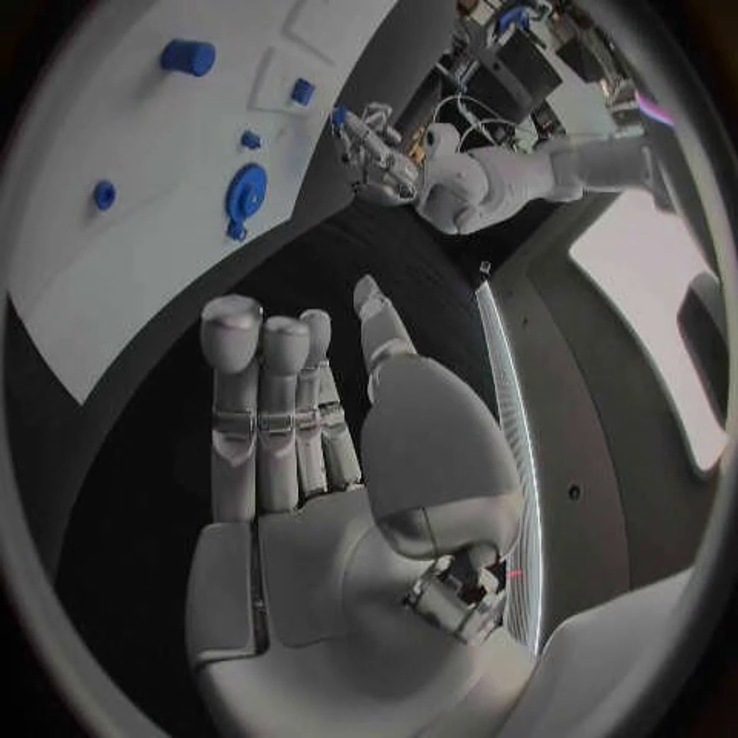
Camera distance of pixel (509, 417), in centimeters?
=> 137.8 cm
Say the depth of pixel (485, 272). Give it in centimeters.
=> 212.4 cm
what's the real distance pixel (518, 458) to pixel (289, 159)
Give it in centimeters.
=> 170.3 cm
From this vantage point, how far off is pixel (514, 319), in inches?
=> 65.6 in
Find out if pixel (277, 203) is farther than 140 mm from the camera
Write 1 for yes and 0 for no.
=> 1
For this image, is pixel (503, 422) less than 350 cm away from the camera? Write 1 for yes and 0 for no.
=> 1
